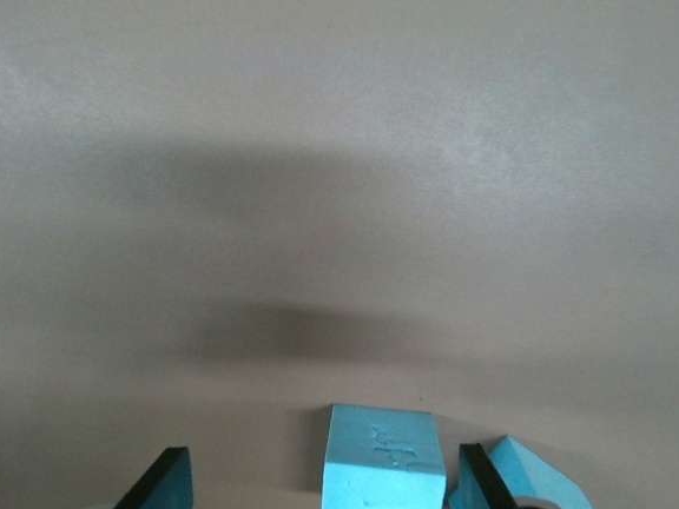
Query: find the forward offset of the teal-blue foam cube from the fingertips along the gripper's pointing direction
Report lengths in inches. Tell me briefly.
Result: About 2.4 inches.
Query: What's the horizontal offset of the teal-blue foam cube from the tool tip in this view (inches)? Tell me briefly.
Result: I'd say 1.0 inches to the right.
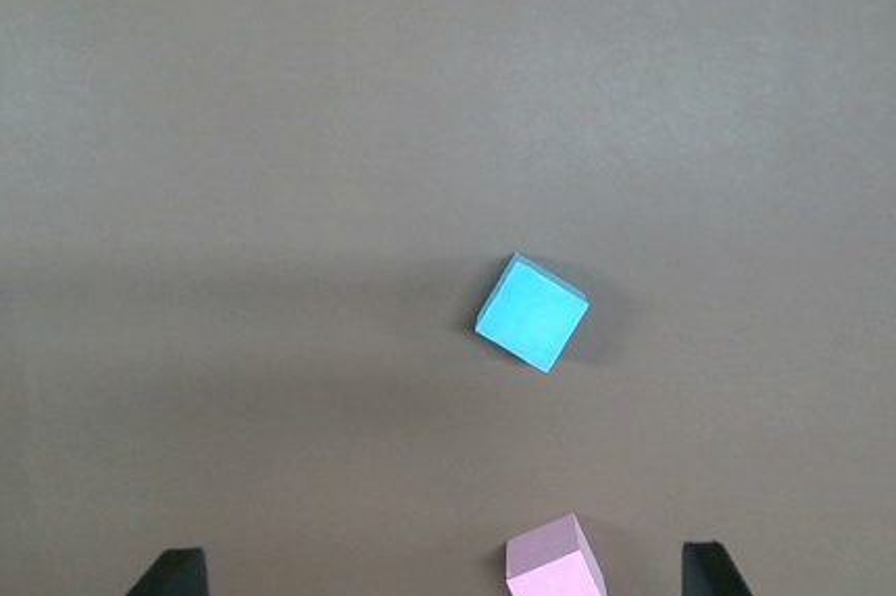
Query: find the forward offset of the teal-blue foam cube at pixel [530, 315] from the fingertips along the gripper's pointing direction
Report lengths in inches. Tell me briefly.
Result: About 16.0 inches.
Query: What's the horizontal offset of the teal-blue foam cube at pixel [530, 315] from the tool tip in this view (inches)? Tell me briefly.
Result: I'd say 1.4 inches to the right.
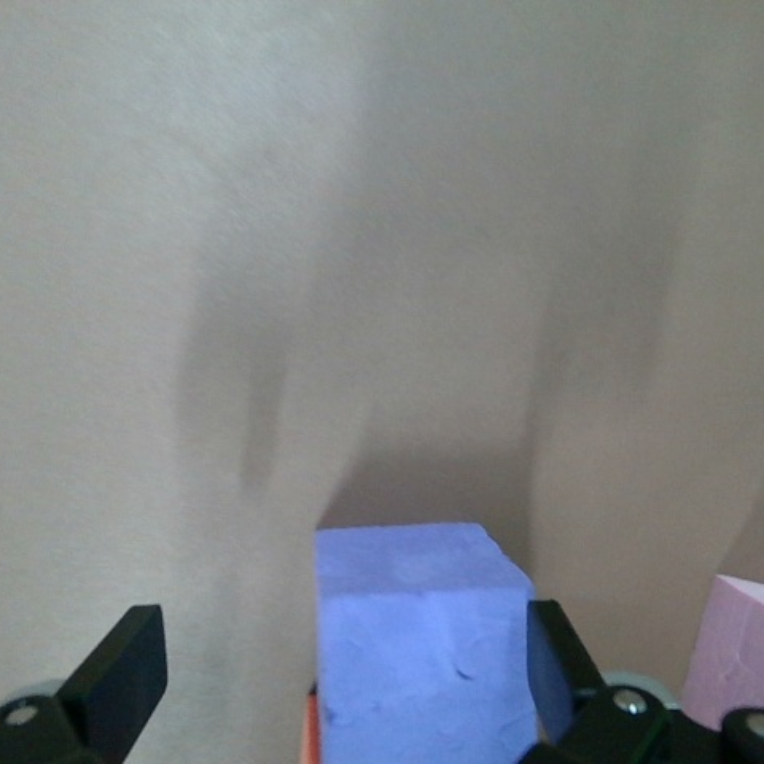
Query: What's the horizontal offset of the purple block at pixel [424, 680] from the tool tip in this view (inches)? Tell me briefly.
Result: I'd say 0.8 inches to the right.
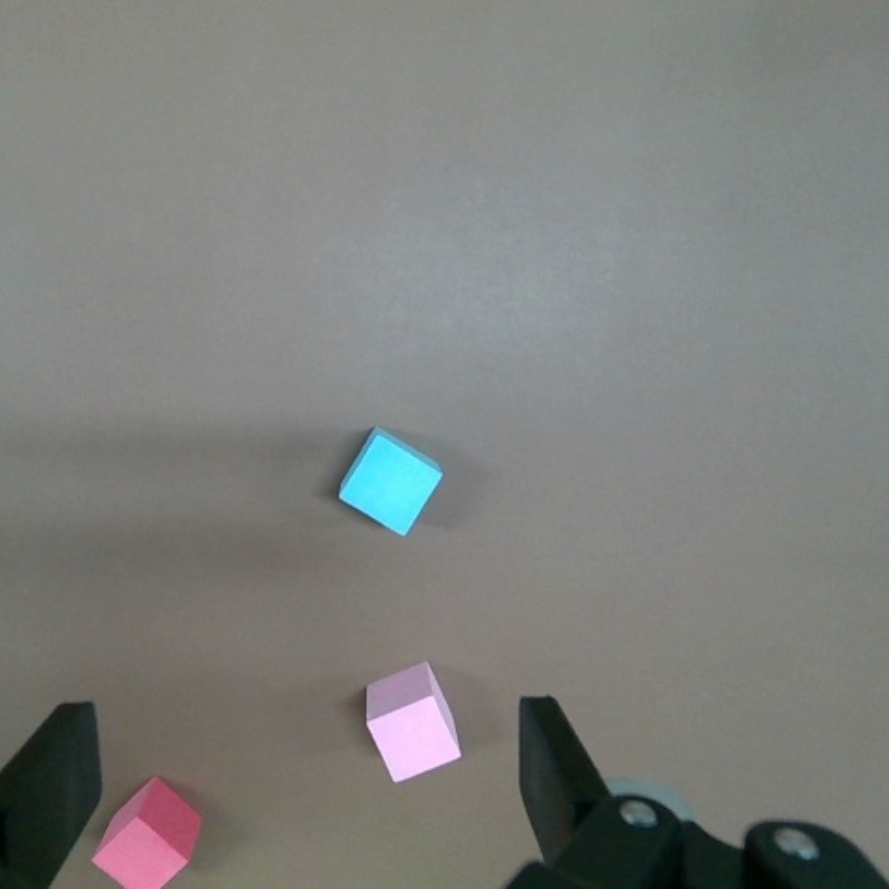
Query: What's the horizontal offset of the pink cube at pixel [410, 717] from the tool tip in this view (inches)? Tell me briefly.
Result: I'd say 2.2 inches to the right.
